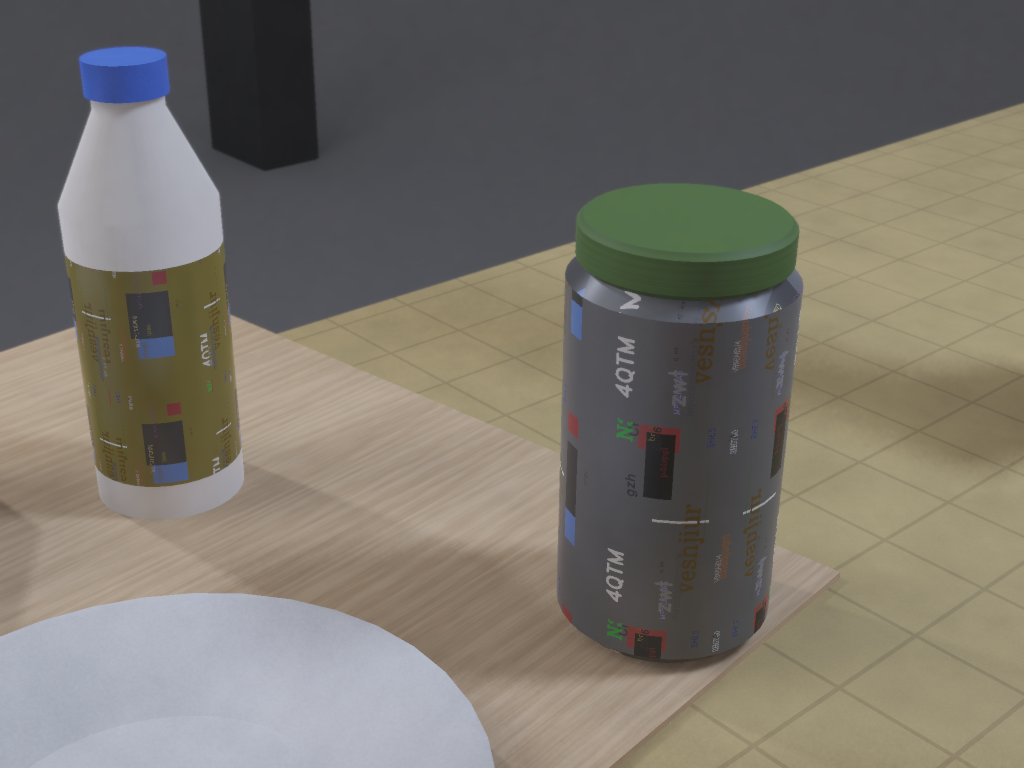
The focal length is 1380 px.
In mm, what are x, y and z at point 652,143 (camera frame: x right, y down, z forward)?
(318, -545, 3131)

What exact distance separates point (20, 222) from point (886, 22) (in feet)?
9.362

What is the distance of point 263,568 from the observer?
1.686ft

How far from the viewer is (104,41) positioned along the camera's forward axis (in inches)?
158.21

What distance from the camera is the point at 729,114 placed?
132.23 inches

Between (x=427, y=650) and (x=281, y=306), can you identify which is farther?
(x=281, y=306)

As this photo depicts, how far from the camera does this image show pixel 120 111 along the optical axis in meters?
0.488

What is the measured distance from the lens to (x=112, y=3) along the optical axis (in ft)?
14.836

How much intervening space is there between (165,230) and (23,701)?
0.557ft

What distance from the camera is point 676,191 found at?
44.9cm

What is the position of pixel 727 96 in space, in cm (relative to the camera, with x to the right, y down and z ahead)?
(54.8, -73.1, 351.3)

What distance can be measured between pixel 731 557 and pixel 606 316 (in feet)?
0.302

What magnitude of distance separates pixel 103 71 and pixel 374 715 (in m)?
0.240

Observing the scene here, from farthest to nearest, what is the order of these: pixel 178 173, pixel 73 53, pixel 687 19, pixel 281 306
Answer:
pixel 687 19 → pixel 73 53 → pixel 281 306 → pixel 178 173

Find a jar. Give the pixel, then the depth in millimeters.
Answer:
(675,416), 418 millimeters

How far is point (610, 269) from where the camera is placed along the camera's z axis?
411 millimetres

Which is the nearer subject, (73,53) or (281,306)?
(281,306)

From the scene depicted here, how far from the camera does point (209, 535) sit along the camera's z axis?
21.02 inches
